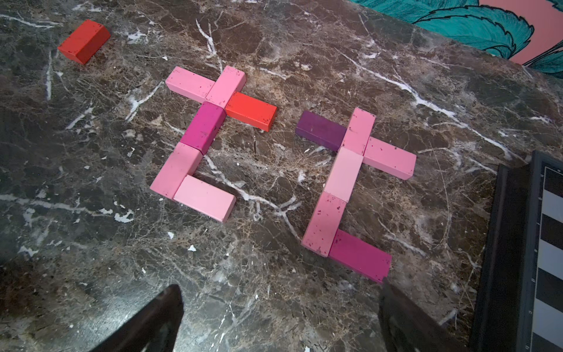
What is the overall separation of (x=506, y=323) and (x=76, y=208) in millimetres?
445

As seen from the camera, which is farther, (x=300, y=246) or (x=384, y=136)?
(x=384, y=136)

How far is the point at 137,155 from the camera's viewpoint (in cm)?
24.2

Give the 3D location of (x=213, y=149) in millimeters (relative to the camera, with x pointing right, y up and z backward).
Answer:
(-82, 36, -249)

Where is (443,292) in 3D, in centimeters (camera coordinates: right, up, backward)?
(17.5, -11.1, -21.0)

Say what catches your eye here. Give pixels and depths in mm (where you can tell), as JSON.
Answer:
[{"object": "lone red block", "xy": [84, 41], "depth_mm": 273}, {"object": "black-and-white checkered board", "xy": [546, 244]}]

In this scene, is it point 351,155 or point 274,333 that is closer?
point 274,333

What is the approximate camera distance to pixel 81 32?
0.914 feet

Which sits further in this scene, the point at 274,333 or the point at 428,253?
the point at 428,253

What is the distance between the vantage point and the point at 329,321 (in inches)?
7.75

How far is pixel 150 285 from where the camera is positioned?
0.20 metres

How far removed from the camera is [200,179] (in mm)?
221

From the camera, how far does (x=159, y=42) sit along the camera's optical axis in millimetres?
300

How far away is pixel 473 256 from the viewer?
0.731ft

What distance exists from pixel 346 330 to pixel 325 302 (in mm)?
30

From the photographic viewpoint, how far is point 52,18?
304 millimetres

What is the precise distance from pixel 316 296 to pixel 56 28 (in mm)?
508

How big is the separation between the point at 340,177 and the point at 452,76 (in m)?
0.26
